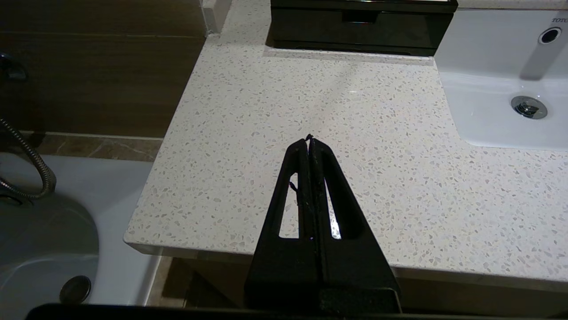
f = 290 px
Tell me: the bathtub @ (66,249) or the spot at (190,255), which is nearer the camera?
the spot at (190,255)
If you measured straight from the bathtub @ (66,249) to the spot at (116,30) with a ruler, what would you get?
approx. 676 millimetres
Does the spot at (1,94) fall at a range of less than 340 millimetres from the camera?
no
Would the spot at (223,247) be farther from the viewpoint than the spot at (116,30)?
no
